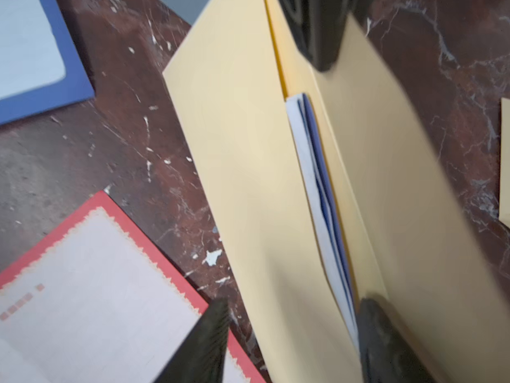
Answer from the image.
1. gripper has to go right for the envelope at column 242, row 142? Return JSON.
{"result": false}
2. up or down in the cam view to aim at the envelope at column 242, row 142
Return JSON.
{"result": "up"}
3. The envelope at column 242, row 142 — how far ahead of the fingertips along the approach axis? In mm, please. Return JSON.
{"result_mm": 57}
